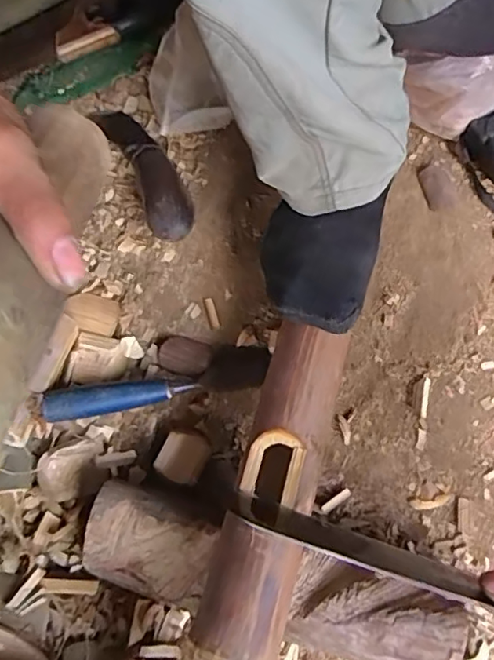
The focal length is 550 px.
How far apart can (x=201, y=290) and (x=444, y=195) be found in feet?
0.850

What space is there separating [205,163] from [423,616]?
1.488 ft

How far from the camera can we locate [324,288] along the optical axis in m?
0.405

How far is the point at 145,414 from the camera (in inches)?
19.45

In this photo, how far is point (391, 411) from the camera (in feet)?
1.517

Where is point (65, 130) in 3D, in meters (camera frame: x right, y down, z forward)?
(-0.100, -0.110, 0.307)

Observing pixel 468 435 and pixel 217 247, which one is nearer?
pixel 468 435

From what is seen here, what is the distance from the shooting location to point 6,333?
19.2 centimetres

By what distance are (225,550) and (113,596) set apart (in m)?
0.130

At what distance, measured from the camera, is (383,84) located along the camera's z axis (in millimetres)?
387

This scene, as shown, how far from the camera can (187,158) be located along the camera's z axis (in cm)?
58.3

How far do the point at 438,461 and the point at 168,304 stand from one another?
275 mm

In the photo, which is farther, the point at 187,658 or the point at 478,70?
the point at 478,70

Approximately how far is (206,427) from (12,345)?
296mm

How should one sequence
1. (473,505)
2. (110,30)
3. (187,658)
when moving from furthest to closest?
(110,30)
(473,505)
(187,658)

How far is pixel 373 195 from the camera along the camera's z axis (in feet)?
1.347

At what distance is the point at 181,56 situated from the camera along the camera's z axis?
1.856ft

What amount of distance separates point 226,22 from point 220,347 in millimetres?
292

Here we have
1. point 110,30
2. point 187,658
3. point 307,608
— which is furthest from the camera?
point 110,30

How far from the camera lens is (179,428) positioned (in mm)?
476

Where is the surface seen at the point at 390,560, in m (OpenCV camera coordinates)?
(0.085, 0.136, 0.324)

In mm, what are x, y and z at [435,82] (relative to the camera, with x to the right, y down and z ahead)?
(172, -226, 488)

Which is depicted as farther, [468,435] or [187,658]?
[468,435]
